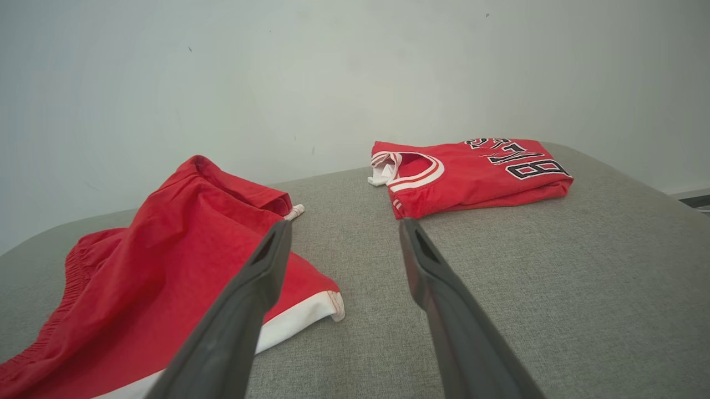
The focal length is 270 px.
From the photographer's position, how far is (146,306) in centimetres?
22.1

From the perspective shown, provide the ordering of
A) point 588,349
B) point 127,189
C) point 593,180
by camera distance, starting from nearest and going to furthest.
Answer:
point 588,349
point 593,180
point 127,189

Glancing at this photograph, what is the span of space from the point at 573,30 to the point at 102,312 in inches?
30.11

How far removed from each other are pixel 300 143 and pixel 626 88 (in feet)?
2.208

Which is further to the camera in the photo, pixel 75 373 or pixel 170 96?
pixel 170 96

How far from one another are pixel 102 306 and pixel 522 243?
34.3 centimetres

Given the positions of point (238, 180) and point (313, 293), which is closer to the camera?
point (313, 293)

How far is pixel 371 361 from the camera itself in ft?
0.575

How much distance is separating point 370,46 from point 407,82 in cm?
9.6

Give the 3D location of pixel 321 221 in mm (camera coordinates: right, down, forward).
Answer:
(-38, 29, 310)

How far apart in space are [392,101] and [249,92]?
283 millimetres

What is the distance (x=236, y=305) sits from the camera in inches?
2.70

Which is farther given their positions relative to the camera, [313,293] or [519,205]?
[519,205]

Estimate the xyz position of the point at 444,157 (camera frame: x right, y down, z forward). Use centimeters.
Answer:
(11.3, -5.1, 34.7)

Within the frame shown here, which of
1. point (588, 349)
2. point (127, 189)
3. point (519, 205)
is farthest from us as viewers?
point (127, 189)

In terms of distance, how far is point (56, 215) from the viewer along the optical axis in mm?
660

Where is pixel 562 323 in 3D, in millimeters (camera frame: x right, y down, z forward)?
(136, 84, 174)

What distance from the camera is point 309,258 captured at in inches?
10.24

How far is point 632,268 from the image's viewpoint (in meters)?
0.199

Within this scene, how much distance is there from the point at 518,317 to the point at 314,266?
0.542 feet

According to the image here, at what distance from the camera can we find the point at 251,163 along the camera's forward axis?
1.970ft

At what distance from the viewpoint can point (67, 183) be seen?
2.030ft

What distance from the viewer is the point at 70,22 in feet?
1.533
